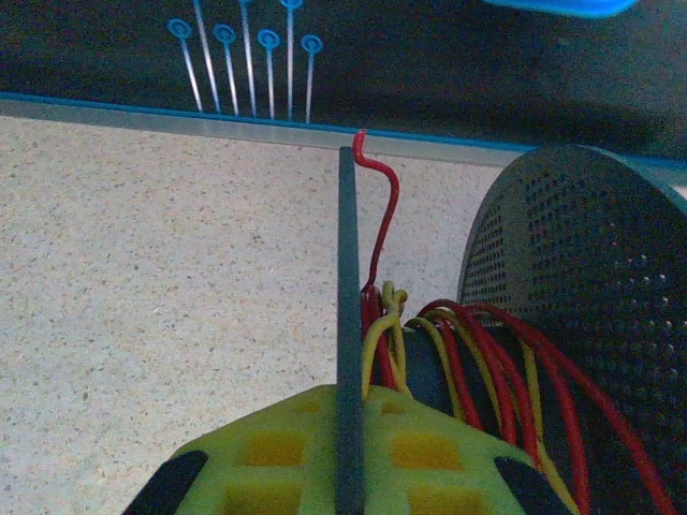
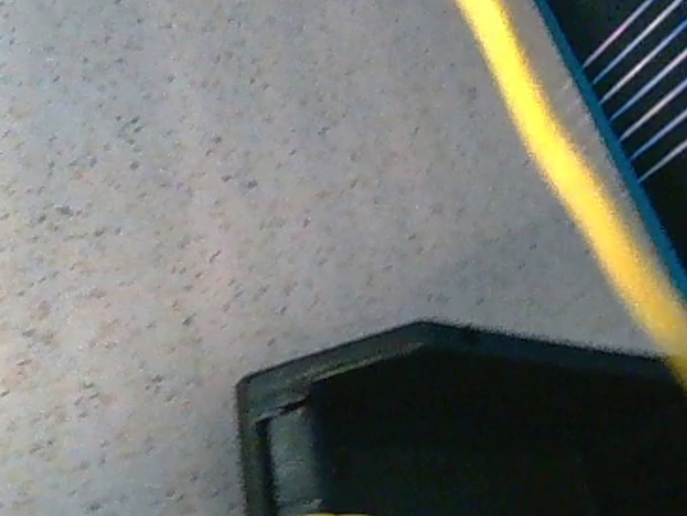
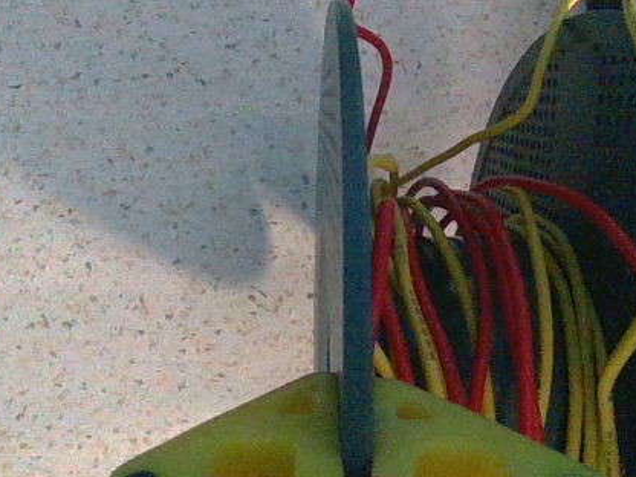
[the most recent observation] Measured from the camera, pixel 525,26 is 27.3 cm away.
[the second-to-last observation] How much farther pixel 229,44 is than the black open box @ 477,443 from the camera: 8.5 cm.
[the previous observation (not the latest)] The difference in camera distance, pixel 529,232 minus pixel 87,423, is 17.1 cm.
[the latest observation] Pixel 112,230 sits 25.7 cm from the camera.
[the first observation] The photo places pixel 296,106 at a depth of 42.3 cm.
